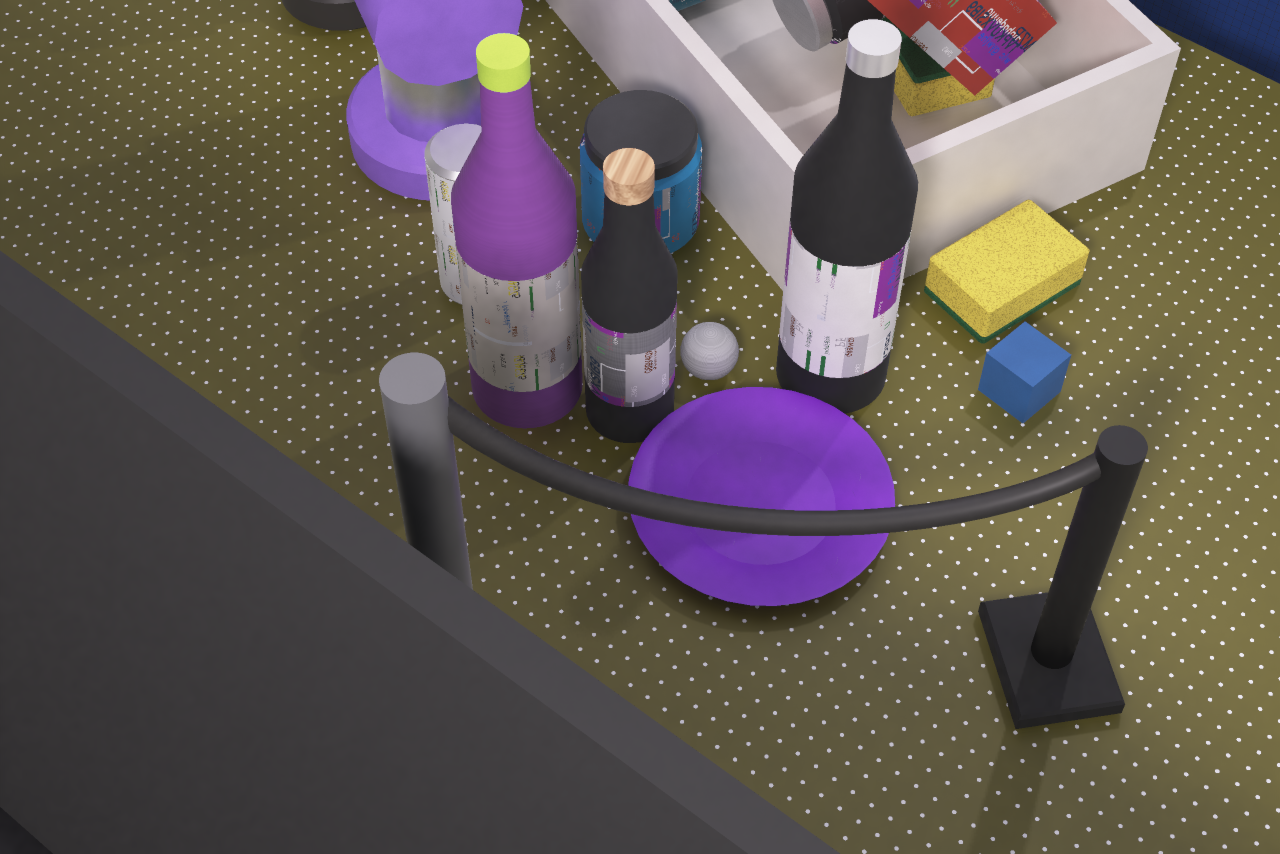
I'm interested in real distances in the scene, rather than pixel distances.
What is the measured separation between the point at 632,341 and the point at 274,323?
293 millimetres

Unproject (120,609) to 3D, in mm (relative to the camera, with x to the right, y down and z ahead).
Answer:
(-275, 97, 1009)

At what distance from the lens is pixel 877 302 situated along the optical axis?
120.6cm

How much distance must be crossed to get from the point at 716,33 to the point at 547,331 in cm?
41.5

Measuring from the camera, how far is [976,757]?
1.138 meters

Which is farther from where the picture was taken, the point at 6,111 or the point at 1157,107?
the point at 6,111

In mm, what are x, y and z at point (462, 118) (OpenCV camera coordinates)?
(-129, -224, 1386)

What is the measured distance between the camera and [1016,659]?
1161 mm

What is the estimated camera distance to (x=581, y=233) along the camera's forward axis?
1.391m

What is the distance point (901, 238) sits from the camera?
1.170 meters

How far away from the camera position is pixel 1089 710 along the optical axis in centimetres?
114.3

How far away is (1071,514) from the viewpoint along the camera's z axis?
1.243 meters

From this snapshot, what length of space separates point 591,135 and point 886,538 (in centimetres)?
34.9

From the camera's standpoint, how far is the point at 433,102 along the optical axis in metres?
1.366

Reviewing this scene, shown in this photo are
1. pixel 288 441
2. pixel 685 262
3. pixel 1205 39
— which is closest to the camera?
pixel 288 441

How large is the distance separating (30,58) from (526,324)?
0.558 meters
